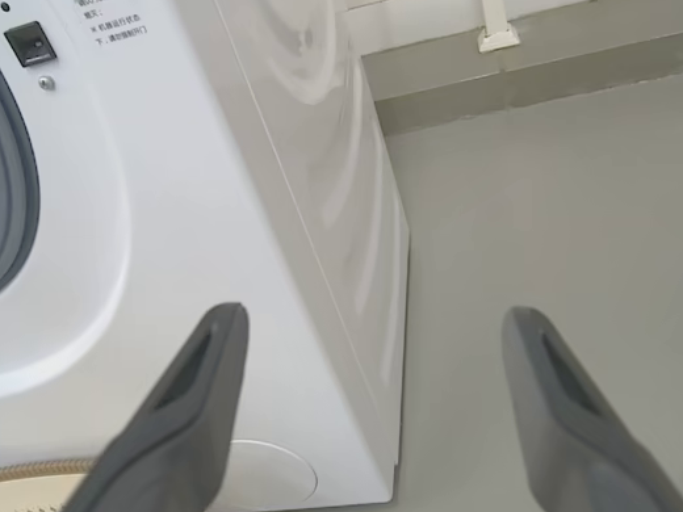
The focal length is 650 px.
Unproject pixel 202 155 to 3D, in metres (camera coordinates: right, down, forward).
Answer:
(-0.077, -0.057, 0.358)

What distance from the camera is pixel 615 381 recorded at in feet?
1.943

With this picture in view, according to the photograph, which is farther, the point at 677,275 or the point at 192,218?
the point at 677,275

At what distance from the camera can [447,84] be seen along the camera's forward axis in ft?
3.391

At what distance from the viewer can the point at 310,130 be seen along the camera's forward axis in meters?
0.484

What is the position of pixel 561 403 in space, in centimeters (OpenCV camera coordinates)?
(2.8, 1.9, 8.3)

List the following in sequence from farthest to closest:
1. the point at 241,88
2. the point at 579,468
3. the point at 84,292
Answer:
the point at 84,292
the point at 241,88
the point at 579,468

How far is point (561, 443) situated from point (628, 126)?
97.1 centimetres

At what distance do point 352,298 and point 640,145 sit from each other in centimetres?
58.2

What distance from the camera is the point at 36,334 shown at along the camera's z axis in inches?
19.25

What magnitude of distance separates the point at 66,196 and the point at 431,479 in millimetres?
382

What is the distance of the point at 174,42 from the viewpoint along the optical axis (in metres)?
0.322

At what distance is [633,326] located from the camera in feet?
2.085

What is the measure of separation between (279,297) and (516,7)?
90.8 centimetres

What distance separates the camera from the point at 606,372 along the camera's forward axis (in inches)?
23.73

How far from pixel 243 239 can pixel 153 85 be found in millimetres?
104

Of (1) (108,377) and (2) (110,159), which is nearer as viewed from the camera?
(2) (110,159)

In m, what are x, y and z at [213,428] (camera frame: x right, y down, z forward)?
(-0.017, 0.023, 0.086)

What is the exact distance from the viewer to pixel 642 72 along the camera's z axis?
3.280 feet

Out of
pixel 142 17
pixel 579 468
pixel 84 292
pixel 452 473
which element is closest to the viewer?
pixel 579 468

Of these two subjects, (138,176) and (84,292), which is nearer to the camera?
(138,176)

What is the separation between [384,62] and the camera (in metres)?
1.138

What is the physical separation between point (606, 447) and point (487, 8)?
107.7cm
